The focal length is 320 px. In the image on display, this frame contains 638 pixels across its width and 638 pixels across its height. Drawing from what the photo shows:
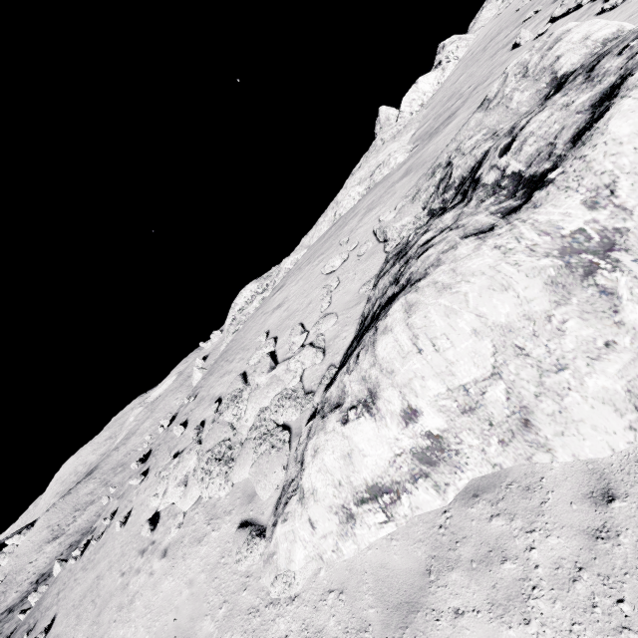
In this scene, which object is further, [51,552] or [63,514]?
[63,514]

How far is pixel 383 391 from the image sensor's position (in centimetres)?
498

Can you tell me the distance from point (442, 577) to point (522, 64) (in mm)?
13178

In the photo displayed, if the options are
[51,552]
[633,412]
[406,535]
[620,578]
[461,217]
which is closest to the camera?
[620,578]

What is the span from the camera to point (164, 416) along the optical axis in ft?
230

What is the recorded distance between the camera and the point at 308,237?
22.7m

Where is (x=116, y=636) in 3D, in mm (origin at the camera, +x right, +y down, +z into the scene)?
(-4593, 7189, 7223)

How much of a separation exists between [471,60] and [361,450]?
89.8ft

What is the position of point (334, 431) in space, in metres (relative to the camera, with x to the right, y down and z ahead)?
(0.26, 1.88, 5.34)

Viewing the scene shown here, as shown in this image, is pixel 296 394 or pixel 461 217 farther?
pixel 296 394

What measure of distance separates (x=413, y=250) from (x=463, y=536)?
189 inches

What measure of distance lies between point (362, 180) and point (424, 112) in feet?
26.9

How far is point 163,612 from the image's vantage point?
21.9ft

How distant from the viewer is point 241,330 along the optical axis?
18812mm

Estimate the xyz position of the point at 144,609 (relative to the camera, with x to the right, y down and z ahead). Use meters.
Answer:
(-3.94, 6.54, 7.18)

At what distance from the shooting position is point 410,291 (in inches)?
203

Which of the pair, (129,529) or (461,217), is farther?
(129,529)

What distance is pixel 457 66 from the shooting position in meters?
24.0

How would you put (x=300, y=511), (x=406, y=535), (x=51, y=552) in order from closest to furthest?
1. (x=406, y=535)
2. (x=300, y=511)
3. (x=51, y=552)

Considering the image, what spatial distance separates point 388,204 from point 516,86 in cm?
528

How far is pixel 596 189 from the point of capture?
4109mm

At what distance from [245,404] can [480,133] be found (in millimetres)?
10841

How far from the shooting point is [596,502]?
3.44 meters
